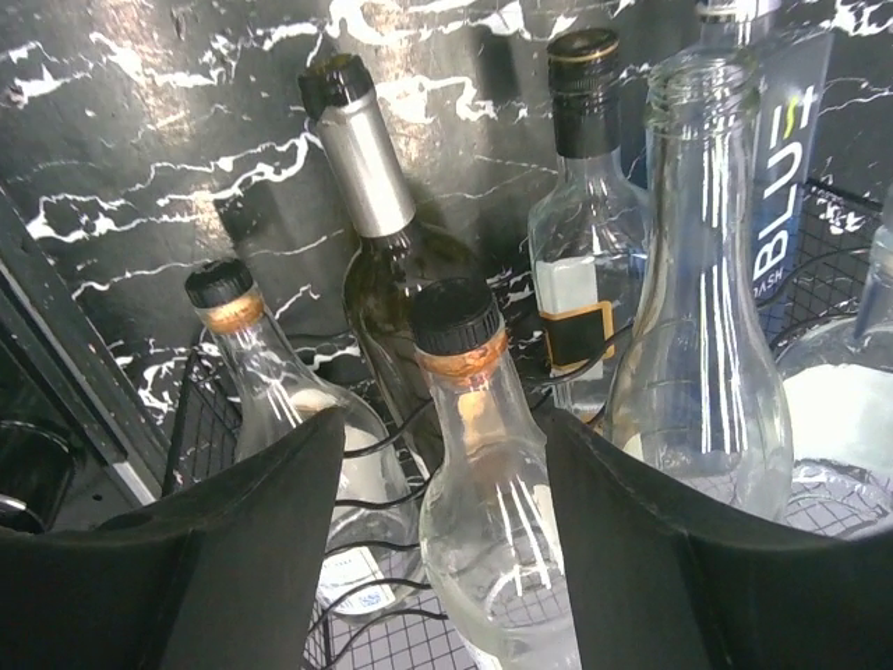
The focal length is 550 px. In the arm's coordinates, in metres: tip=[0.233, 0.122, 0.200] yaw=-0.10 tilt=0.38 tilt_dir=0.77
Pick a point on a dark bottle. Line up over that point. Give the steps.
Dark bottle: pixel (405, 254)
Spot straight below the gripper: (421, 360)
Gap right in the picture ~ 0.014 m (measured parallel to the ground, though from here the point appears left of the landing spot)
Gap up in the picture ~ -0.007 m (measured parallel to the ground, though from here the point appears above the landing spot)
Picture right, in the arm's axes = (cos(yaw), sin(yaw)) = (cos(-0.10), sin(-0.10)) = (0.995, -0.100)
Picture up, in the arm's axes = (-sin(yaw), cos(yaw)) = (0.100, 0.995)
Move = gap right * picture right + gap up * picture up = 0.014 * (0.995, -0.100) + (-0.007) * (0.100, 0.995) = (0.013, -0.008) m
New position = tip + move = (0.233, 0.122) + (0.013, -0.008) = (0.246, 0.114) m
Distance to move = sqrt(0.013**2 + (-0.008)**2) = 0.015 m
Lined up to begin with (within 0.02 m)? 0.015 < 0.02, so yes
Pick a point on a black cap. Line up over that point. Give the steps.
Black cap: pixel (454, 314)
Spot straight below the gripper: (421, 360)
Gap right in the picture ~ 0.011 m
Gap up in the picture ~ 0.015 m
Picture right, in the arm's axes = (cos(yaw), sin(yaw)) = (cos(-0.10), sin(-0.10)) = (0.995, -0.100)
Picture up, in the arm's axes = (-sin(yaw), cos(yaw)) = (0.100, 0.995)
Move = gap right * picture right + gap up * picture up = 0.011 * (0.995, -0.100) + 0.015 * (0.100, 0.995) = (0.012, 0.014) m
New position = tip + move = (0.233, 0.122) + (0.012, 0.014) = (0.245, 0.136) m
Distance to move = sqrt(0.012**2 + 0.014**2) = 0.018 m
Lined up to begin with (within 0.02 m)? 0.018 < 0.02, so yes
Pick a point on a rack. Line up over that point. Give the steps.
Rack: pixel (839, 224)
Spot straight below the gripper: (421, 360)
Gap right in the picture ~ 0.344 m
Gap up in the picture ~ -0.044 m (measured parallel to the ground, though from here the point appears above the landing spot)
Picture right, in the arm's axes = (cos(yaw), sin(yaw)) = (cos(-0.10), sin(-0.10)) = (0.995, -0.100)
Picture up, in the arm's axes = (-sin(yaw), cos(yaw)) = (0.100, 0.995)
Move = gap right * picture right + gap up * picture up = 0.344 * (0.995, -0.100) + (-0.044) * (0.100, 0.995) = (0.338, -0.078) m
New position = tip + move = (0.233, 0.122) + (0.338, -0.078) = (0.571, 0.044) m
Distance to move = sqrt(0.338**2 + (-0.078)**2) = 0.347 m
Lined up to begin with (within 0.02 m)? 0.347 >= 0.02, so no
